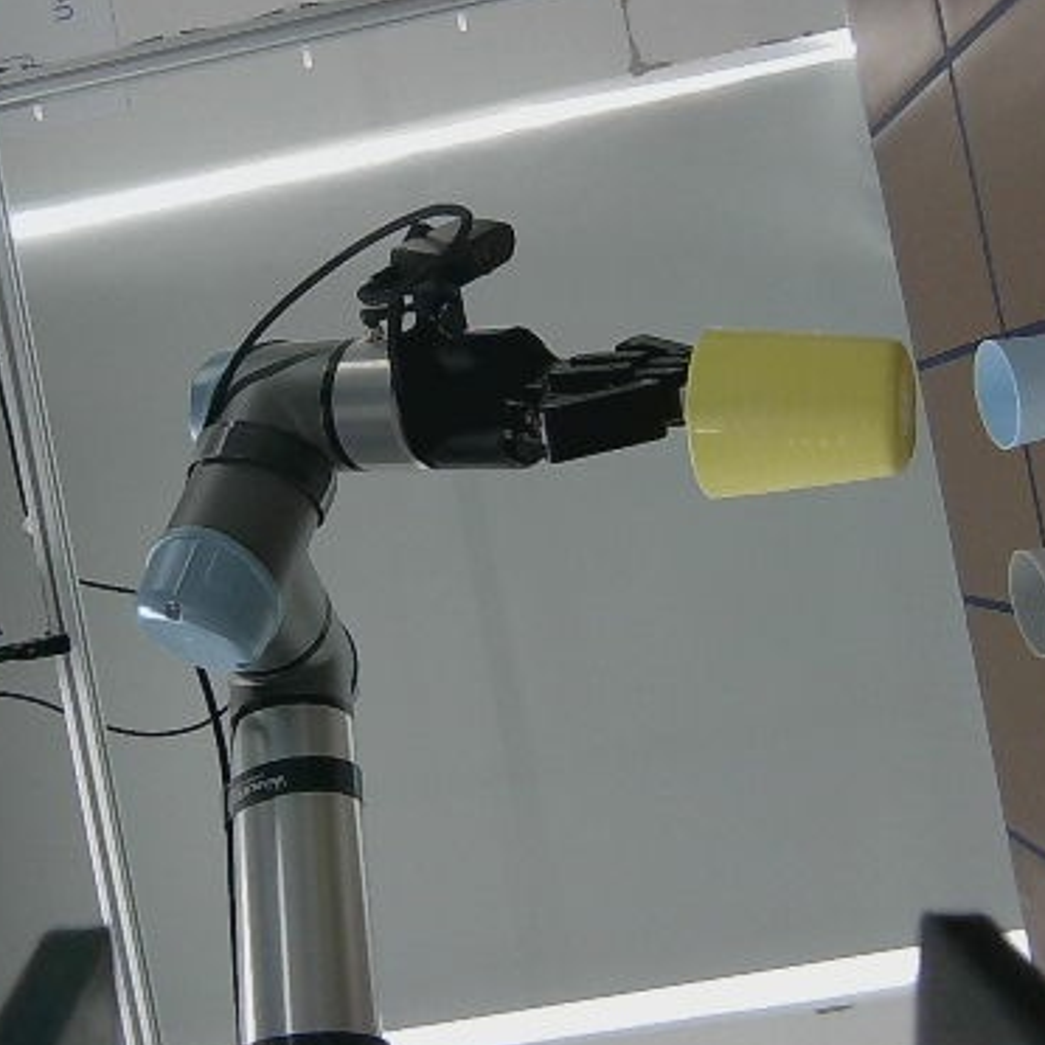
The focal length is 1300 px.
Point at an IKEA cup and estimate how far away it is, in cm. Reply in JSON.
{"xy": [785, 408], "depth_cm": 61.5}
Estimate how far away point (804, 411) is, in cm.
61.2
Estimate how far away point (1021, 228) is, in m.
1.012
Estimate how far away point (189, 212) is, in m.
2.341
